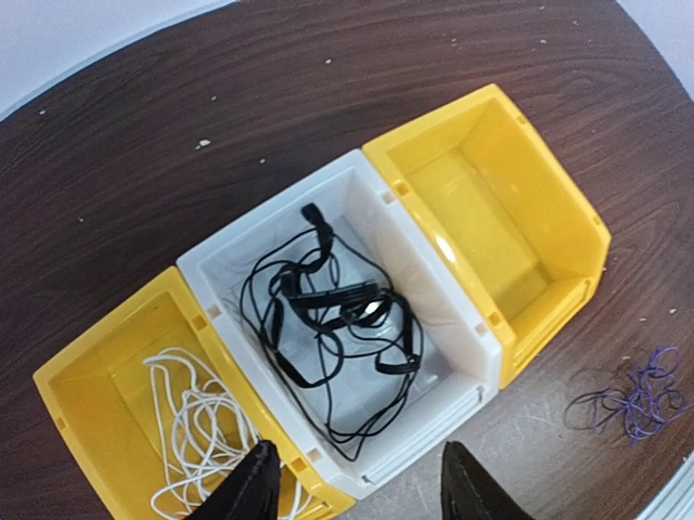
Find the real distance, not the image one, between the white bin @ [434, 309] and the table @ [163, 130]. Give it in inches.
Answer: 10.5
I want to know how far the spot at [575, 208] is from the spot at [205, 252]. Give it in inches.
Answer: 9.4
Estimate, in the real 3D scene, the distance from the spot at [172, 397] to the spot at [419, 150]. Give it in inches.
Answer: 9.8
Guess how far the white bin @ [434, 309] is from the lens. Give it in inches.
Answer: 8.6
